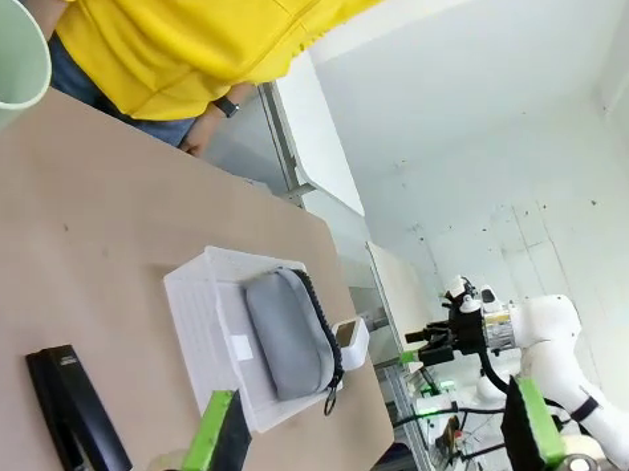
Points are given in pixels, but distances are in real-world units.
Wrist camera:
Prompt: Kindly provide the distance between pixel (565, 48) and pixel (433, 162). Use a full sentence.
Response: The actual distance between pixel (565, 48) and pixel (433, 162) is close to 4.6 feet.

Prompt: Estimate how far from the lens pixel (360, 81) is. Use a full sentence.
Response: Measured from the camera, pixel (360, 81) is 9.1 feet away.

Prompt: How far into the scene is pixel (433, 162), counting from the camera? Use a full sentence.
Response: Pixel (433, 162) is at a depth of 12.3 feet.

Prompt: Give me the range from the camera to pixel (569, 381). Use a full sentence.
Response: Measured from the camera, pixel (569, 381) is 2.3 feet away.

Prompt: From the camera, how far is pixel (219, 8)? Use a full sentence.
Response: The distance between the lens and pixel (219, 8) is 1.9 feet.

